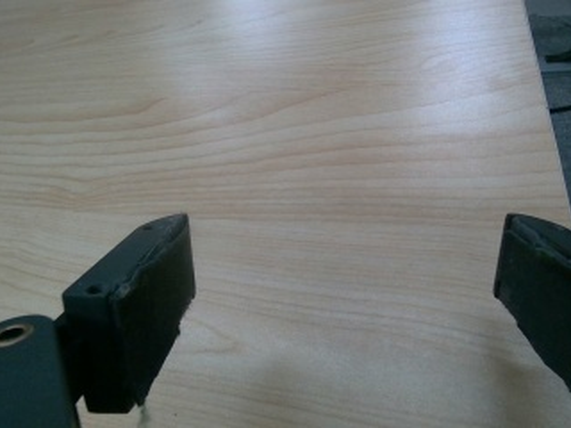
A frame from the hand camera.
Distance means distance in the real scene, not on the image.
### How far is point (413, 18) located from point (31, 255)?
Close to 23.4 centimetres.

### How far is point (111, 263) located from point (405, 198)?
Close to 10.5 centimetres.

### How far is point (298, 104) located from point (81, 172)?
Close to 11.7 centimetres.

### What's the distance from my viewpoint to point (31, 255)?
Around 17.6 centimetres.

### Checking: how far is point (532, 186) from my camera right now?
Depth: 13.2 centimetres.

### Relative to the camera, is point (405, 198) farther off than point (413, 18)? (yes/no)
no

